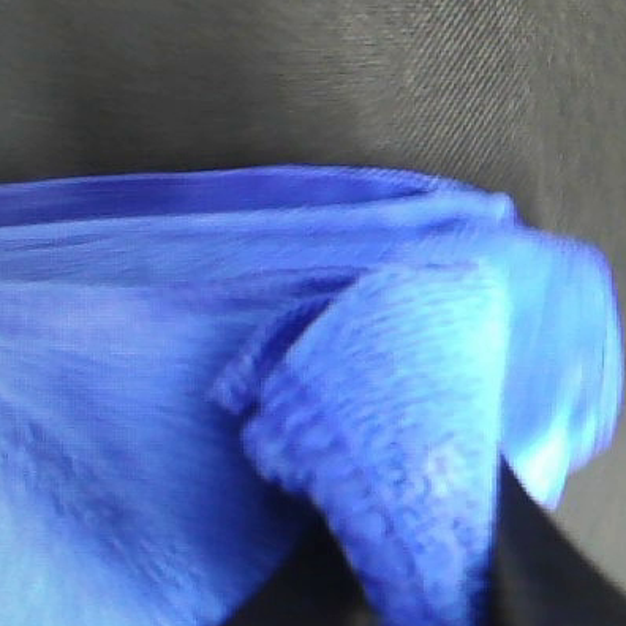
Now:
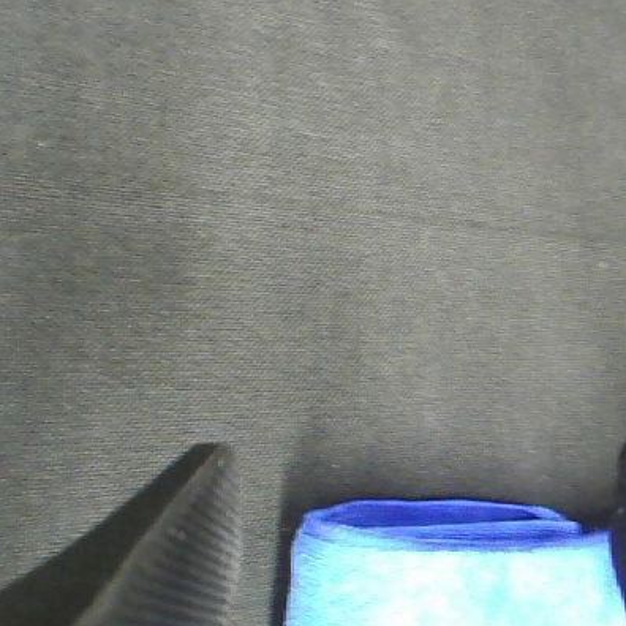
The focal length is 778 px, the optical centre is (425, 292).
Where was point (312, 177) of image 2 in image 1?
out of view
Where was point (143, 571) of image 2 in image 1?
on the gripper
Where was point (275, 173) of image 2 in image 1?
out of view
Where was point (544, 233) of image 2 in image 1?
out of view
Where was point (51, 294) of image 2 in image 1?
out of view
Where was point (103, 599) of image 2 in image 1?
on the gripper
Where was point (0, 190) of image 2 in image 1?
out of view
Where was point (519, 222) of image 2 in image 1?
out of view
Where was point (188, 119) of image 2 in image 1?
out of view
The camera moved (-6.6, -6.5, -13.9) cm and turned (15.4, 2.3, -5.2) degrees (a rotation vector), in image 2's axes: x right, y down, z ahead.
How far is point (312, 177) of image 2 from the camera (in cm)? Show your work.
Same point in image 1: out of view, so can't triangulate
Depth by eye ~ 30.9 cm
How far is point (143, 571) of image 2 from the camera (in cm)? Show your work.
Same point in image 1: it moves with the camera, so can't triangulate
Depth by eye ~ 8.3 cm
